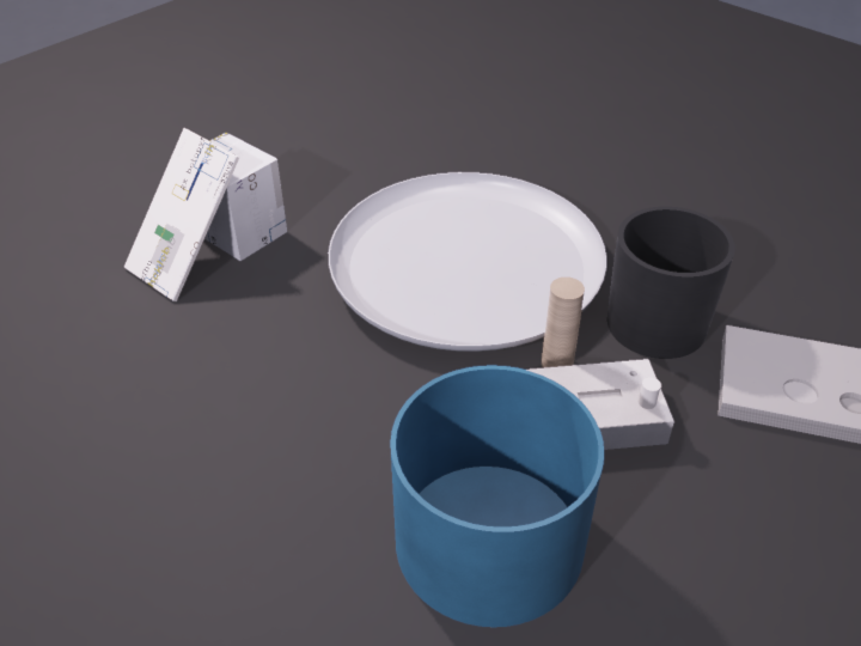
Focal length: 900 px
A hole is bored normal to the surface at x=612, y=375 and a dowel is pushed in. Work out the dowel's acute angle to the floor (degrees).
Roughly 90 degrees.

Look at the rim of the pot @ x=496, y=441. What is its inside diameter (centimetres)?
Roughly 10.9 cm.

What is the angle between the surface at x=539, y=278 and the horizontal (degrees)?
Roughly 0 degrees.

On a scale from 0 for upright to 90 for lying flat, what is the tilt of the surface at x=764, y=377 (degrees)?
Roughly 90 degrees.

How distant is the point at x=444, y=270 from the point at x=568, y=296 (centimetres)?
Roughly 15.3 cm.

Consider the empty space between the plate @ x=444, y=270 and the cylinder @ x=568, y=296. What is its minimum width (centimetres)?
Roughly 0.5 cm.

